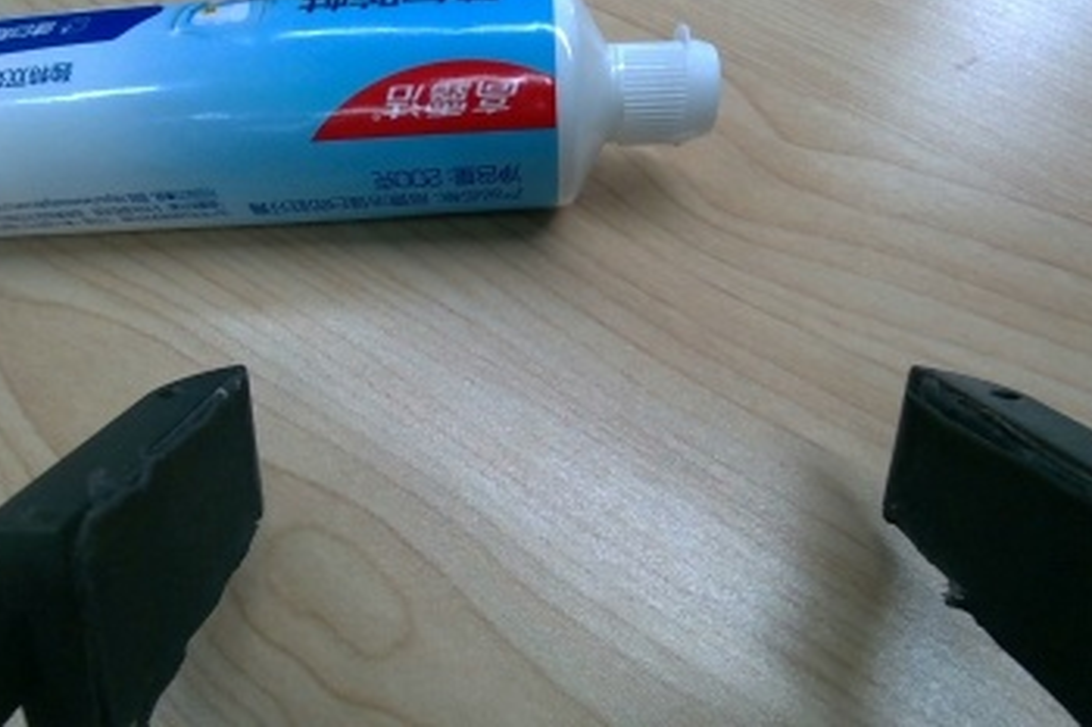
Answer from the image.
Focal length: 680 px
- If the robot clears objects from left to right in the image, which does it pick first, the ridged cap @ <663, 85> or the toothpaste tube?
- The toothpaste tube.
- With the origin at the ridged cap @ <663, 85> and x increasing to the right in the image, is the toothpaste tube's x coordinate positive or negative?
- Negative.
